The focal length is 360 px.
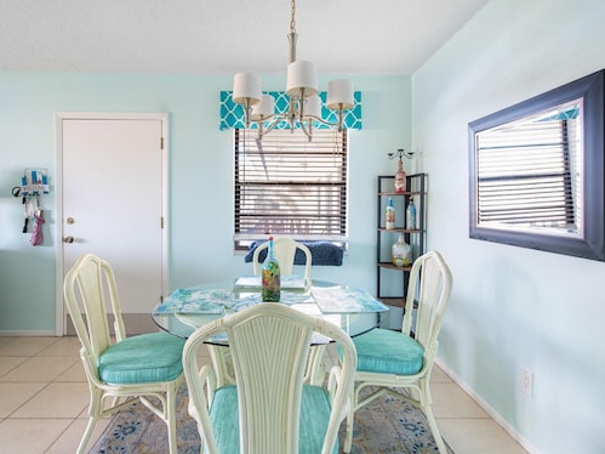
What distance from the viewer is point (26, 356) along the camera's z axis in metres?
2.69

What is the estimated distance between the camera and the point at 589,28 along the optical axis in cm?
148

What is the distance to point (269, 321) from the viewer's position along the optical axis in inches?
37.8

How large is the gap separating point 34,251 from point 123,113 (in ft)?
4.88

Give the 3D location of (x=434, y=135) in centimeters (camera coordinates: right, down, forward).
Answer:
(101, -72, 283)

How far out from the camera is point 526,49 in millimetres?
1835

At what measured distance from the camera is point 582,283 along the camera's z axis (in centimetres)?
155

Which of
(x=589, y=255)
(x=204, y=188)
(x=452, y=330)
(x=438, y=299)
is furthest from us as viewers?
(x=204, y=188)

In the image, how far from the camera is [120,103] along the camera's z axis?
3028mm

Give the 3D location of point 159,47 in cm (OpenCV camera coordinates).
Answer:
(-107, -134, 253)

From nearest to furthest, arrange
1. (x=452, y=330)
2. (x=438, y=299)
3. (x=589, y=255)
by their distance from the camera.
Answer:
(x=589, y=255) → (x=438, y=299) → (x=452, y=330)

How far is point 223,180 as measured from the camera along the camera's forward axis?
10.3 feet

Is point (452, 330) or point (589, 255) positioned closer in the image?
point (589, 255)

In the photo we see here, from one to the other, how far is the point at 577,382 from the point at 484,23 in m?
1.93

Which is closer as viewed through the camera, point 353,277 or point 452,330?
point 452,330

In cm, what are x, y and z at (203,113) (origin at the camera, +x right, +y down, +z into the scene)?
(-90, -102, 310)

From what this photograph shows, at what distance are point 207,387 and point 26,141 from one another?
2914mm

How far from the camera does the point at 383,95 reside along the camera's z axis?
10.6 ft

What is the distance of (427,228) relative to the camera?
2975mm

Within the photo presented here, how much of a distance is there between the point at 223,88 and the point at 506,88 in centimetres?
217

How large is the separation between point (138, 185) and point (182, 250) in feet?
2.33

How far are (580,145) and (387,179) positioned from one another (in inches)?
70.9

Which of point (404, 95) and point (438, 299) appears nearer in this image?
point (438, 299)
